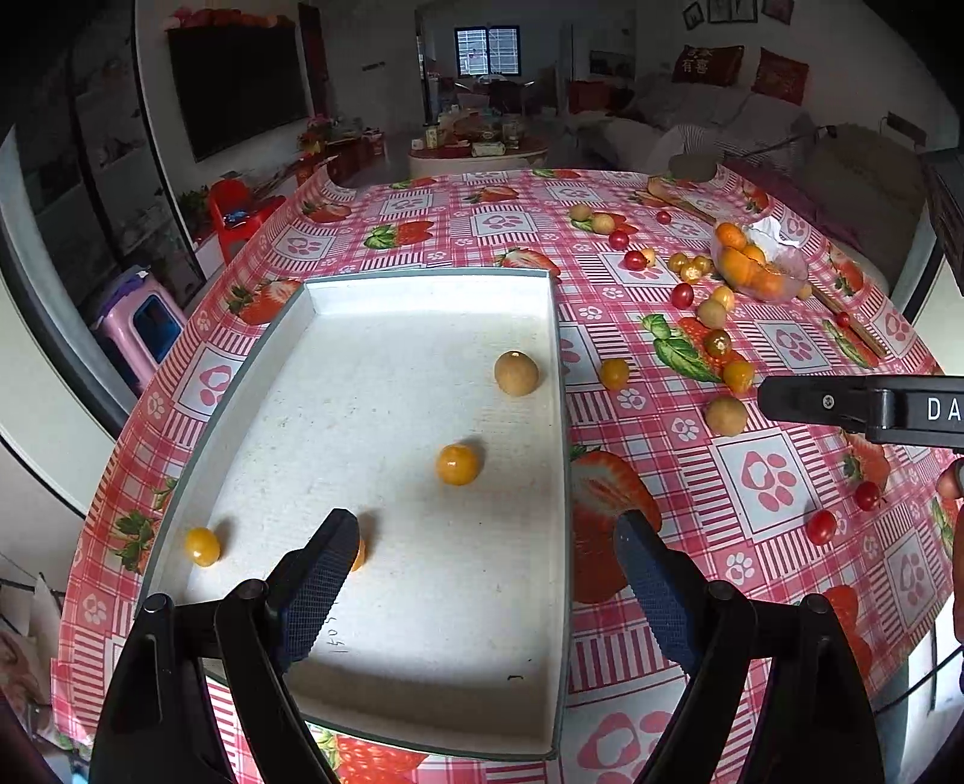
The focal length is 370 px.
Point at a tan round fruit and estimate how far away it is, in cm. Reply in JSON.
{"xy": [517, 374], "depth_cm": 21.7}
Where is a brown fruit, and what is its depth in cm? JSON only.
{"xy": [711, 314], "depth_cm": 26.1}
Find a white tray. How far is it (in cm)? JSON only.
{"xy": [373, 371], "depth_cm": 24.9}
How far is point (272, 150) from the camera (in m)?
2.103
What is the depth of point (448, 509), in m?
0.183
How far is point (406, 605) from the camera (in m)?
0.152
